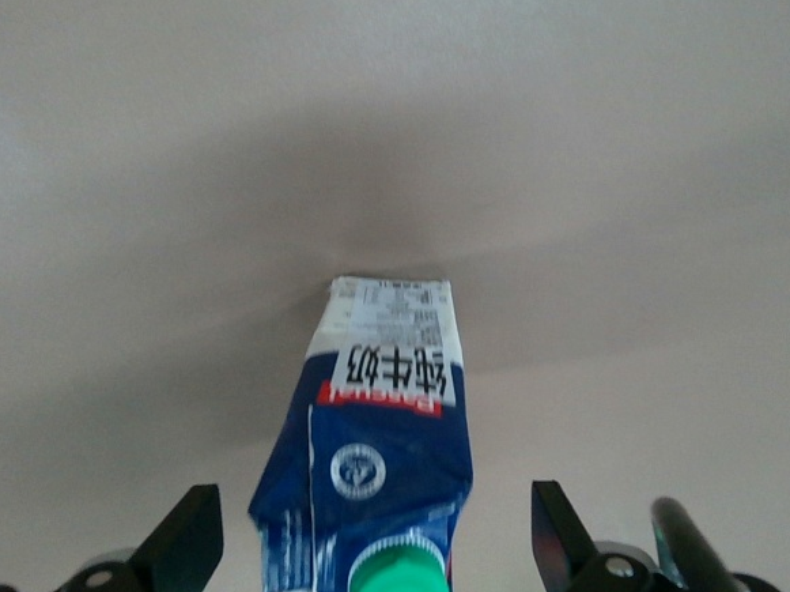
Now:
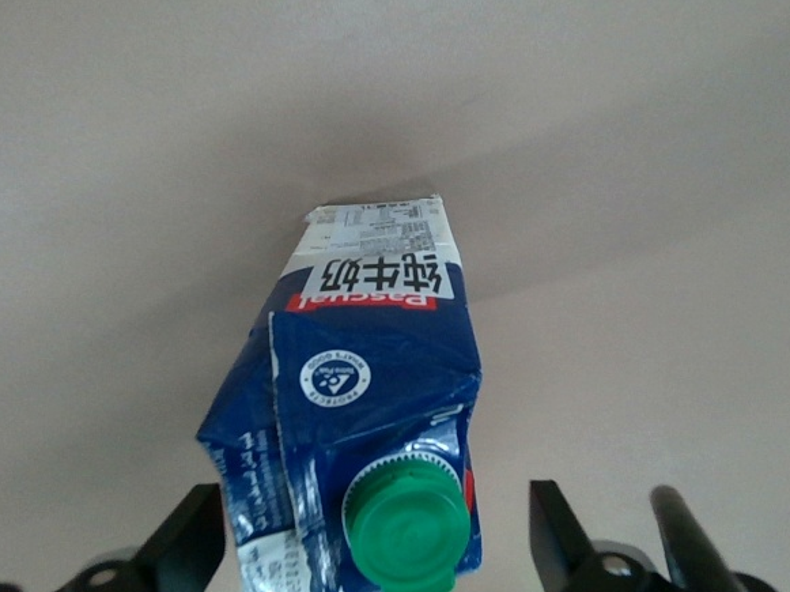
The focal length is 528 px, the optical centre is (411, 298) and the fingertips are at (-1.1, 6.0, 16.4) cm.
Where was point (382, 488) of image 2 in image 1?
[383, 568]
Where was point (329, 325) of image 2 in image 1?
[355, 423]
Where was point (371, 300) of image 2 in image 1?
[389, 400]
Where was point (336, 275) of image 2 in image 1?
[359, 366]
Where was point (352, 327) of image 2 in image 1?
[373, 426]
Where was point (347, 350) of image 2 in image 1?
[368, 445]
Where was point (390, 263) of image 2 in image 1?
[405, 358]
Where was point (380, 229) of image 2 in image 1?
[395, 312]
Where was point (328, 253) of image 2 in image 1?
[350, 334]
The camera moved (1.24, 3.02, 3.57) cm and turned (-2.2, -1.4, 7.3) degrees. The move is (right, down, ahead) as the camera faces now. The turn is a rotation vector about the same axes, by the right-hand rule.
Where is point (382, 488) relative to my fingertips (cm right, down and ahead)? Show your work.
Same point in image 1: (383, 568)
Lens distortion: small
Without the rotation = (383, 568) rotated by (2.2, 1.4, -7.3) degrees = (429, 543)
Parallax in y = 543 − 488 = 55 px
Pixels from centre = 543 − 298 = 245 px
Depth = (focal length × move down − pixels from centre × move ahead) ÷ parallax = (528 × 3.02 − 245 × 3.57) ÷ 55 = (1594.56 − 874.65) ÷ 55 = 719.91 ÷ 55 = 13.1 cm
Right of the camera = (x − centre x) × depth ÷ focal length = (382 − 411) × 13.1 ÷ 528 = -0.7 cm
Down from the camera = (y − centre y) × depth ÷ focal length = (488 − 298) × 13.1 ÷ 528 = 4.7 cm
From the fingertips = (right, down, depth) − fingertips = (-0.7, 4.7, 13.1) − (-1.1, 6.0, 16.4) = (0.4, -1.3, -3.3) cm
Between the fingers? maybe
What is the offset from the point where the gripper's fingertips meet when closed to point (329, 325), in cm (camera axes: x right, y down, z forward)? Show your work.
Same point in image 1: (355, 423)
Lens distortion: small
Without the rotation = (355, 423) rotated by (2.2, 1.4, -7.3) degrees = (383, 407)
Parallax in y = 407 − 325 = 82 px
Pixels from centre = 407 − 298 = 109 px
Depth = (focal length × move down − pixels from centre × move ahead) ÷ parallax = (528 × 3.02 − 109 × 3.57) ÷ 82 = (1594.56 − 389.13) ÷ 82 = 1205.43 ÷ 82 = 14.7 cm
Right of the camera = (x − centre x) × depth ÷ focal length = (329 − 411) × 14.7 ÷ 528 = -2.3 cm
Down from the camera = (y − centre y) × depth ÷ focal length = (325 − 298) × 14.7 ÷ 528 = 0.8 cm
From the fingertips = (right, down, depth) − fingertips = (-2.3, 0.8, 14.7) − (-1.1, 6.0, 16.4) = (-1.2, -5.2, -1.7) cm
Between the fingers? no
